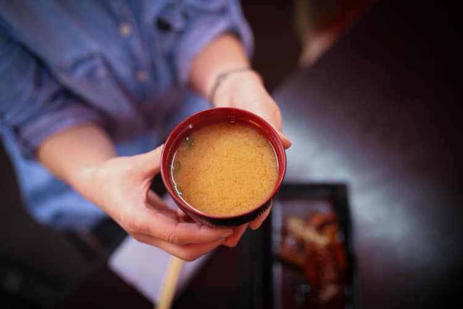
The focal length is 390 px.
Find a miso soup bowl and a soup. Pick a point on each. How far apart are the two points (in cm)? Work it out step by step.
Miso soup bowl: at (211, 120), depth ≈ 34.3 cm
Soup: at (224, 169), depth ≈ 33.4 cm
Difference in the image plane ≈ 4.5 cm
Depth difference = 34.3 - 33.4 = 0.9 cm
Straight-line distance = sqrt(difference in the image plane^2 + depth difference^2) = sqrt(4.5^2 + 0.9^2) = 4.6 cm
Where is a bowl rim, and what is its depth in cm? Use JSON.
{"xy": [187, 124], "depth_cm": 33.0}
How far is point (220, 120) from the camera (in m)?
0.346
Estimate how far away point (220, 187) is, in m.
0.328
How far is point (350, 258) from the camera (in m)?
0.499
